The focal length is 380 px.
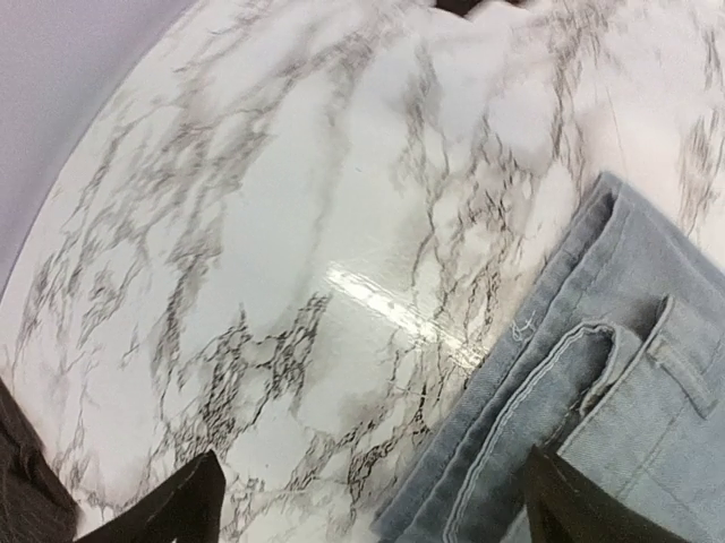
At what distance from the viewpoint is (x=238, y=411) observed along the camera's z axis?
0.213m

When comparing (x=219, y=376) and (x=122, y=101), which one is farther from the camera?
(x=122, y=101)

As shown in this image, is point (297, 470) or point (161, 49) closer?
point (297, 470)

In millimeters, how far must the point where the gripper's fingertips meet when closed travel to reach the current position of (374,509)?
123

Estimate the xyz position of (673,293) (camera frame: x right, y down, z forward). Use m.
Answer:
(0.170, 0.008, 0.168)

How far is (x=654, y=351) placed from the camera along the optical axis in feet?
0.465

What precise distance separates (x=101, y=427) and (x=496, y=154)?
0.341 m

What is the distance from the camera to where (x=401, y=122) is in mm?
234

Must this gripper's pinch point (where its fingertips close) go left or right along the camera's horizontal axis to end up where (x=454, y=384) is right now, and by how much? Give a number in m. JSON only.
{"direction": "right", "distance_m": 0.045}

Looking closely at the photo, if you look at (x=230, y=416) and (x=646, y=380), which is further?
(x=230, y=416)

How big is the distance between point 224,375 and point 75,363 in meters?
0.153

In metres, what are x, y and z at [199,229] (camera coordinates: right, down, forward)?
(-0.116, -0.034, 0.243)

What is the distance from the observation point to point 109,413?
228 millimetres

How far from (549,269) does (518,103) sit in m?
0.118

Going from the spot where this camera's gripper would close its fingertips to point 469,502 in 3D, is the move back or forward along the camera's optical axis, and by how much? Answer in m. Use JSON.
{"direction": "forward", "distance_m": 0.051}

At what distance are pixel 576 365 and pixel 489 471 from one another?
0.063m

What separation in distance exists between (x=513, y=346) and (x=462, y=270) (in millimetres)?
51

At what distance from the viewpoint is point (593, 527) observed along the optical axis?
5.6cm

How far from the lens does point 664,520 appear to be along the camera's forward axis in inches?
4.95

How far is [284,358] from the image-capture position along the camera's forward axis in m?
0.215

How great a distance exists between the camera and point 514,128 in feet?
0.722

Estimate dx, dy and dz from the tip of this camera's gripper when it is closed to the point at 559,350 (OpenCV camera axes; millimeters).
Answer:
(86, -20, 66)

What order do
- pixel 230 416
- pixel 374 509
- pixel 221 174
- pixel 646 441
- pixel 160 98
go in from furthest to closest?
pixel 160 98 → pixel 221 174 → pixel 230 416 → pixel 374 509 → pixel 646 441

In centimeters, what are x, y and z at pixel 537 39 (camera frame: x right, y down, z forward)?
(12.8, -18.3, 23.2)

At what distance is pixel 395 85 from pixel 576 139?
127 millimetres

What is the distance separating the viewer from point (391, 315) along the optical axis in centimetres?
21.0

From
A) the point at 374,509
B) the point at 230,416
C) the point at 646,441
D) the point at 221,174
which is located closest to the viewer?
the point at 646,441
